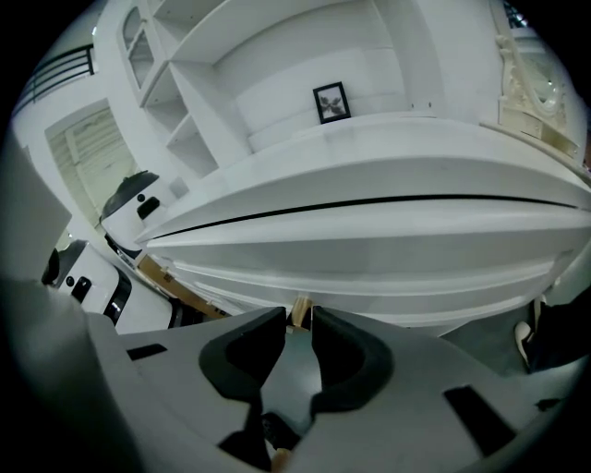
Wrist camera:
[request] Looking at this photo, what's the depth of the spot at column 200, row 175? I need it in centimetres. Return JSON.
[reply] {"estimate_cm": 64}
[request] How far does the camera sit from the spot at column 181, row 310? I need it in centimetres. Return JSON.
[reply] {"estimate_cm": 82}
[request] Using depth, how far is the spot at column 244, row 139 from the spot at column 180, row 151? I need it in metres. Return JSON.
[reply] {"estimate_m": 0.34}
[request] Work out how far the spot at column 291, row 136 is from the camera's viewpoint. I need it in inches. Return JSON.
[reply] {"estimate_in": 21}
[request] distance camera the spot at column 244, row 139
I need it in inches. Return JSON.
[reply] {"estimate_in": 23}
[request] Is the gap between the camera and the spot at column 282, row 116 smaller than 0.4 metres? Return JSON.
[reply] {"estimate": false}
